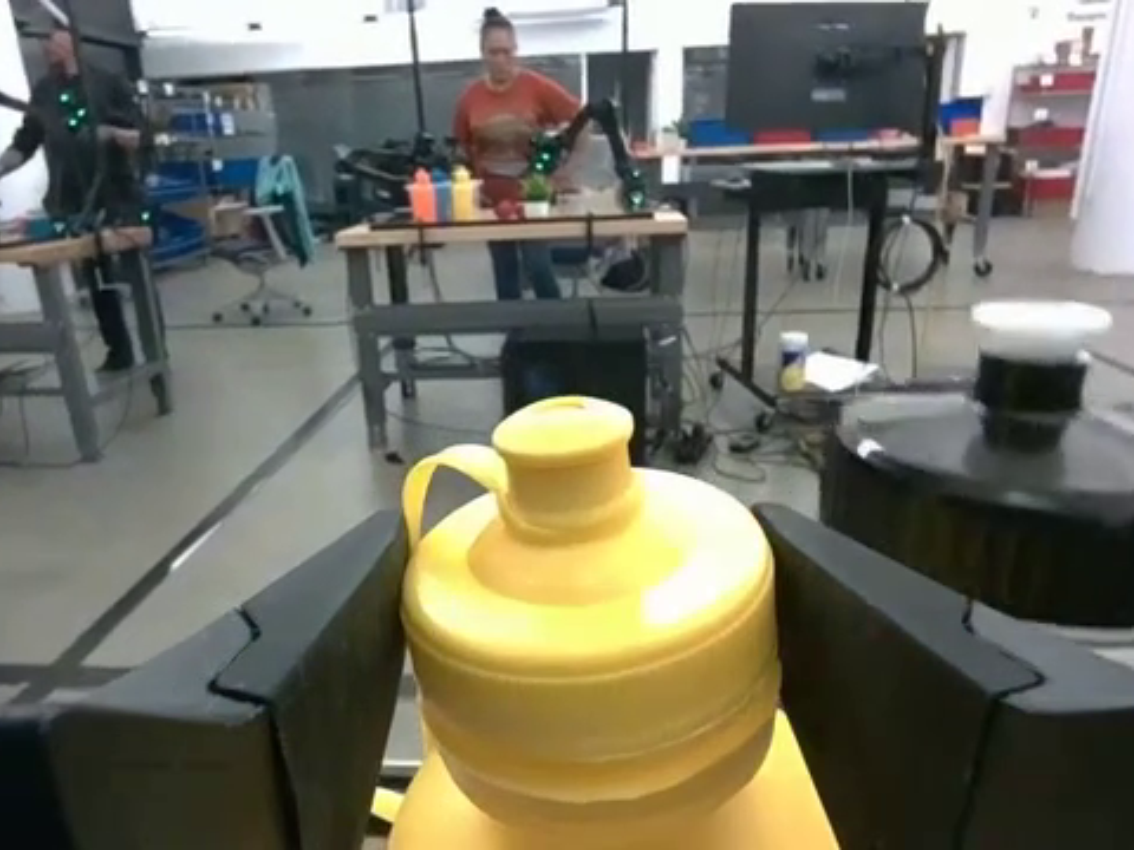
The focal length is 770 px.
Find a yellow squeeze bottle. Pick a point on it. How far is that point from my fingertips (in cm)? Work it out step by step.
Where the fingertips would meet: pixel (599, 552), depth ≈ 10.9 cm
Yellow squeeze bottle: pixel (584, 589), depth ≈ 8.3 cm
Ahead = object depth − fingertip depth = 8.3 − 10.9 = -2.6 cm
Right of the fingertips ≈ -0.4 cm
Down from the fingertips ≈ 0.0 cm
Straight-line distance = √(ahead² + right² + down²) = √((-2.6)² + (-0.4)² + 0.0²) = 2.6 cm
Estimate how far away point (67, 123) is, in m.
2.984
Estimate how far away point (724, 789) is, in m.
0.086
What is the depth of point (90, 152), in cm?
299.3
